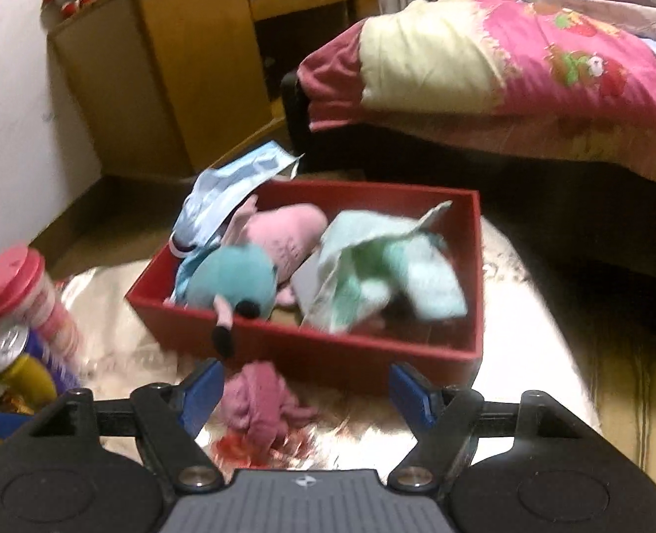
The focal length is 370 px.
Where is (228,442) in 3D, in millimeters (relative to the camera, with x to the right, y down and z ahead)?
(-75, 135, 252)

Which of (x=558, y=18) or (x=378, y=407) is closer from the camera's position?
(x=378, y=407)

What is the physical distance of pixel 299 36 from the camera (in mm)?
1348

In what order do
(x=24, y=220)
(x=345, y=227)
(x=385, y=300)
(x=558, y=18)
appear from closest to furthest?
1. (x=385, y=300)
2. (x=345, y=227)
3. (x=558, y=18)
4. (x=24, y=220)

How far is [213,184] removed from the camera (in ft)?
1.187

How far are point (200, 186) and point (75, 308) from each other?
22.4 cm

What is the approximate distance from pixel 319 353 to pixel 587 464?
203mm

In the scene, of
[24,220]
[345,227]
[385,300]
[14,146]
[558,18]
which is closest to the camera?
[385,300]

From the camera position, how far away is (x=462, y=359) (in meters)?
0.207

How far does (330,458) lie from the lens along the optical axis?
9.37 inches

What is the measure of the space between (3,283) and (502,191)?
577 millimetres

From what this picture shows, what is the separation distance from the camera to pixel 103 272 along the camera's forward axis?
0.409 meters

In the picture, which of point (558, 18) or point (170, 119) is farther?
point (170, 119)

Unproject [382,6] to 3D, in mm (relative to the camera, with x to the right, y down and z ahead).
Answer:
(416, -1858, 2122)

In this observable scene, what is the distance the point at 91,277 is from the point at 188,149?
0.481 m

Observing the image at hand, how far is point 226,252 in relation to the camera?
11.45 inches

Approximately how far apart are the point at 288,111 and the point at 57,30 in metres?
0.802

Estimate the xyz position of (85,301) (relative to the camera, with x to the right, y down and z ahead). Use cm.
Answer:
(-29.5, 4.0, 37.8)

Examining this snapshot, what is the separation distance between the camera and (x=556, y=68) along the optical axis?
0.322m

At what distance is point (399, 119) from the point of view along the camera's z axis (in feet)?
1.509

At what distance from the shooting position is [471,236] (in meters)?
0.299

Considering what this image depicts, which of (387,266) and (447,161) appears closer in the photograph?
(387,266)

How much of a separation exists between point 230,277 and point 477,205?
0.222m
